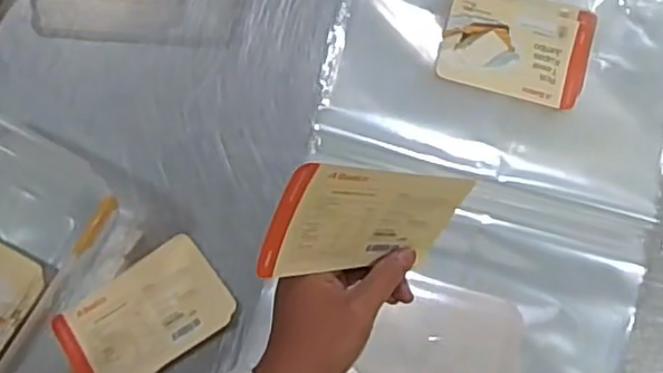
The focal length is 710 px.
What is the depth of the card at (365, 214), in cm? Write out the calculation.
Endpoints: (272, 215), (469, 192)
Real size ~ 12.2 cm
Apparent size = sqrt((469 - 272)**2 + (215 - 192)**2) = 198 px
Distance = focal length * real size / apparent size = 710 * 12.2 / 198 = 43.7 cm
